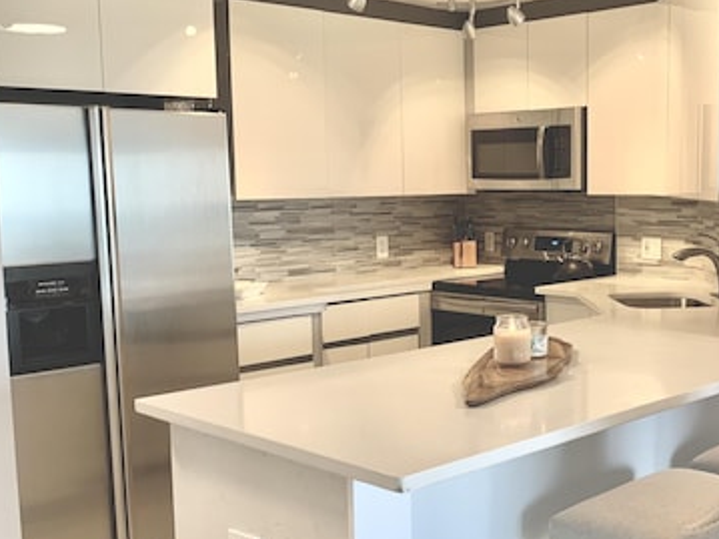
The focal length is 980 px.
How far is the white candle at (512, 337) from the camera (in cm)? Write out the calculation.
Endpoints: (512, 313), (512, 366)
Actual size ≈ 13.1 cm
Size in pixels = 366 - 313 = 53 px
Distance = focal length * actual size / size in pixels = 980 * 13.1 / 53 = 242.2 cm
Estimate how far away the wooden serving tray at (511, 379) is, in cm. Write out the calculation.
Endpoints: (461, 385), (573, 347)
Actual size ≈ 27.5 cm
Size in pixels = sqrt((573 - 461)^2 + (385 - 347)^2) = 118 px
Distance = focal length * actual size / size in pixels = 980 * 27.5 / 118 = 228.4 cm
